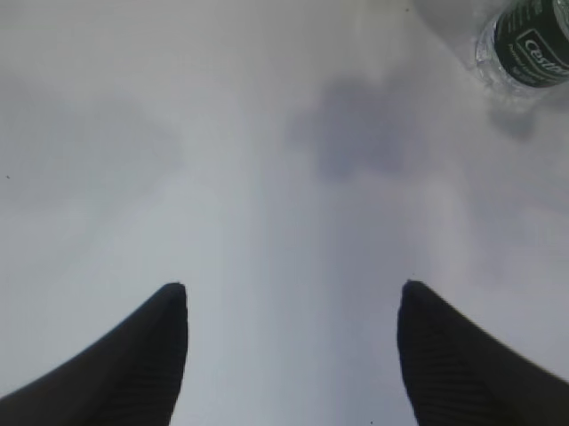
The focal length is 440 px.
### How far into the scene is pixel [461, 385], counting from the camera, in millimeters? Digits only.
82

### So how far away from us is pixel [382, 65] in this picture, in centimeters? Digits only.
29.4

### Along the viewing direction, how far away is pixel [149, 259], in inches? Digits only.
11.0

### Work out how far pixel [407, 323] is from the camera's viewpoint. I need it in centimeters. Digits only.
11.1

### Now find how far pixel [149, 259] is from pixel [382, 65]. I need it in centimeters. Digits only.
19.9

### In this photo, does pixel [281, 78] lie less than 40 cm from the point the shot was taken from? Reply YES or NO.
YES

